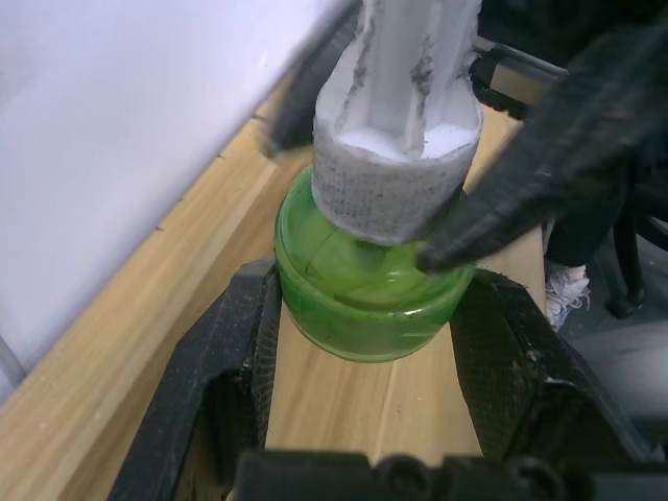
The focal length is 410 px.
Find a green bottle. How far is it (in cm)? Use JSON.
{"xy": [358, 297], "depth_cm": 7.4}
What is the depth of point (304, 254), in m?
0.077
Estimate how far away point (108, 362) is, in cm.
24.2
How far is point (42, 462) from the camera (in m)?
0.207
